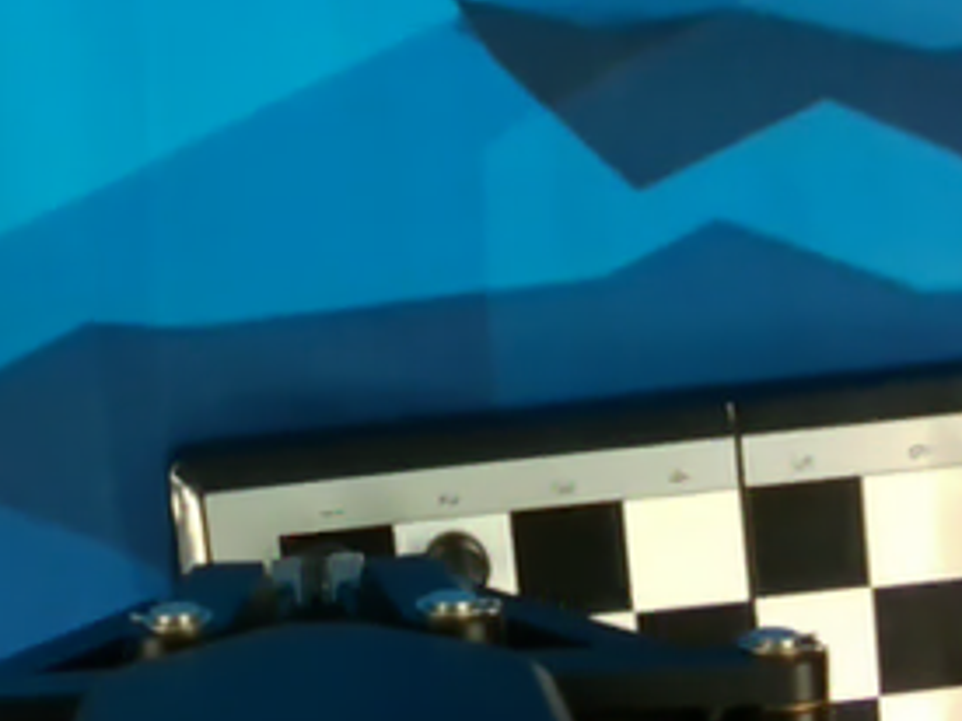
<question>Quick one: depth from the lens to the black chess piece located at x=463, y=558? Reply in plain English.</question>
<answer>The distance between the lens and the black chess piece located at x=463, y=558 is 30.8 cm.</answer>
